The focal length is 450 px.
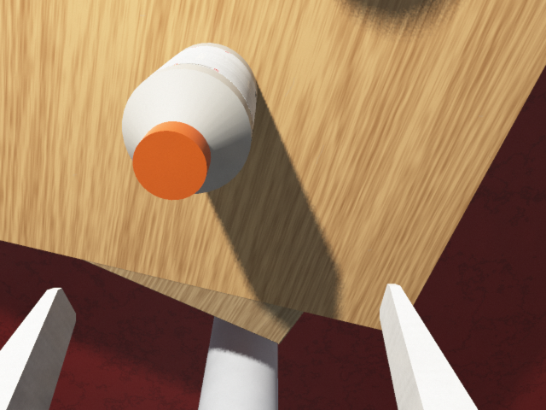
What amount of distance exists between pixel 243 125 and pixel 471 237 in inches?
39.28

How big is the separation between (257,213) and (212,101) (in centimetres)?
15.1

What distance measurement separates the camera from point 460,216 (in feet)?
1.110

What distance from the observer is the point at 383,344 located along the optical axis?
1226mm

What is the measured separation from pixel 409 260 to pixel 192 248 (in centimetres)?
17.2

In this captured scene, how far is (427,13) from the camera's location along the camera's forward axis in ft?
0.901

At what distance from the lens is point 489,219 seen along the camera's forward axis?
41.32 inches

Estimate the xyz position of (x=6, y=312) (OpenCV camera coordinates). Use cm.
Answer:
(-71.4, 28.6, 117.8)

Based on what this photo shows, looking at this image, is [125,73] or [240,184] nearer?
[125,73]

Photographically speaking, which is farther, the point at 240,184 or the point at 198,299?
the point at 198,299

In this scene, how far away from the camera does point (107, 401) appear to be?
133.3 centimetres

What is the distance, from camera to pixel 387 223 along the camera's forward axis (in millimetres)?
341

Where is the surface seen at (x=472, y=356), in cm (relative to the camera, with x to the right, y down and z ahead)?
(54.9, 41.8, 124.5)

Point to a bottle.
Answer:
(191,122)

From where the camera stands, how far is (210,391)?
19.10 inches

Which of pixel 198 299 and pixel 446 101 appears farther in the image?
pixel 198 299

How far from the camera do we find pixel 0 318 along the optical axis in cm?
118.7
